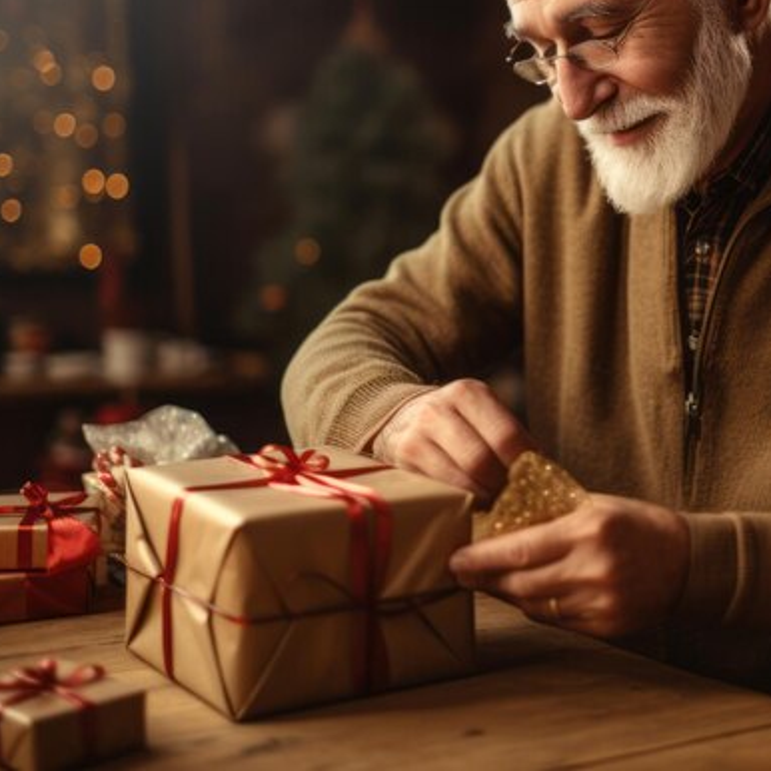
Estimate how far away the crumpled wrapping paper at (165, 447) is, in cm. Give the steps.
Endpoints: (105, 552), (230, 439)
True size ~ 18.1 cm
Size in the image = sqrt((230 - 105)**2 + (552 - 439)**2) = 169 px
Focal length ~ 1570 px
Depth = focal length * true size / size in the image = 1570 * 18.1 / 169 = 168.1 cm
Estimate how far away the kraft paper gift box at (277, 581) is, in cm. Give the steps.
Endpoints: (125, 594), (472, 594)
True size ~ 27.4 cm
Size in the image = 472 - 125 = 347 px
Depth = focal length * true size / size in the image = 1570 * 27.4 / 347 = 124.0 cm
